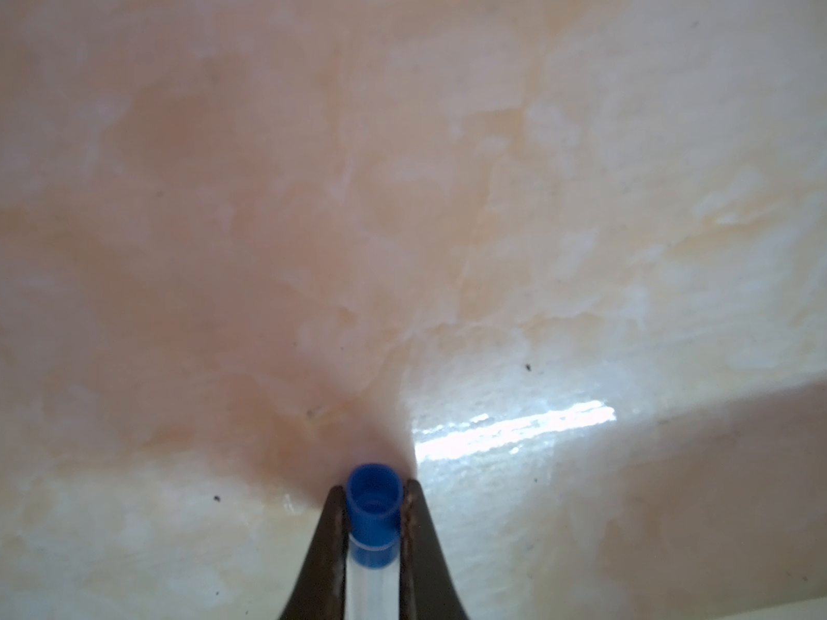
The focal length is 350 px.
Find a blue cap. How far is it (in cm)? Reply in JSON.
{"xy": [374, 489], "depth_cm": 9.0}
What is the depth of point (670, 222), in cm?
7.6
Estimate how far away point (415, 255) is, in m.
0.078
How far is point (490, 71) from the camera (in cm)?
6.7
